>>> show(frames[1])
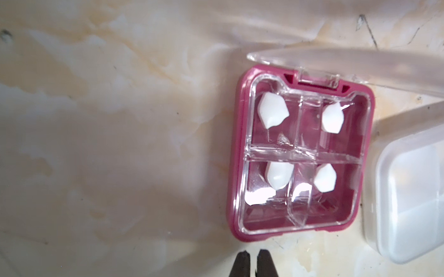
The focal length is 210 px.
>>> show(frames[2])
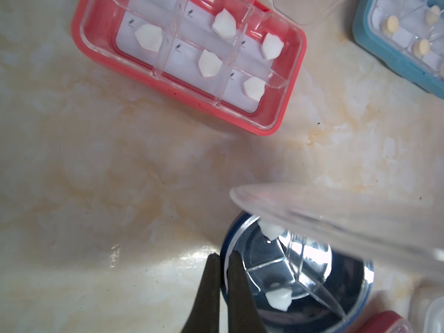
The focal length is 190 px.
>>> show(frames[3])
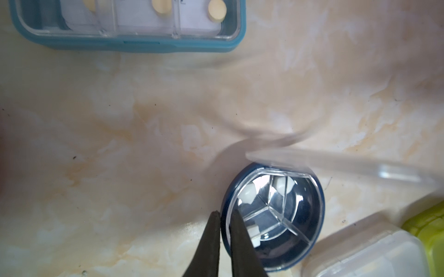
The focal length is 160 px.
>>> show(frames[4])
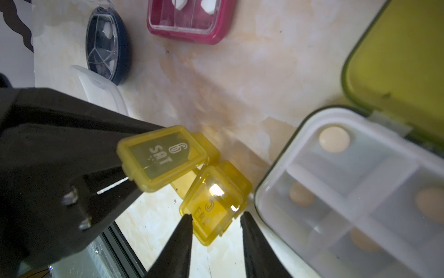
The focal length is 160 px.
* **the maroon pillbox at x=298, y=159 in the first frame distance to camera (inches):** 3.6
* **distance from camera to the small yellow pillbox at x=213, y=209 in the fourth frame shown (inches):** 3.6
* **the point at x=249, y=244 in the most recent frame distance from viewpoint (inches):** 3.1
